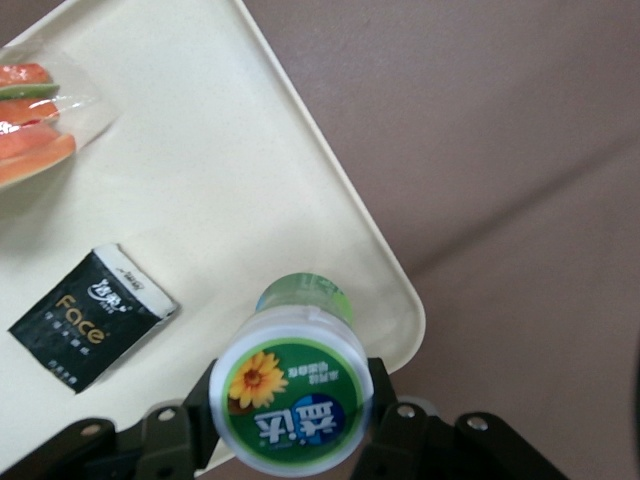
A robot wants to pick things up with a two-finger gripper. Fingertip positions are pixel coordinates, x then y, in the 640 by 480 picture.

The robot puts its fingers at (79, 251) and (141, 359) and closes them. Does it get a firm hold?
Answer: Yes

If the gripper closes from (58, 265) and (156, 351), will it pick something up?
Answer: Yes

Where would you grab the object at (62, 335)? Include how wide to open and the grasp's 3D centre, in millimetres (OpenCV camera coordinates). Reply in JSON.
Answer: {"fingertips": [[57, 266], [149, 357]], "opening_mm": 77, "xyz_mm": [-134, 44, 232]}

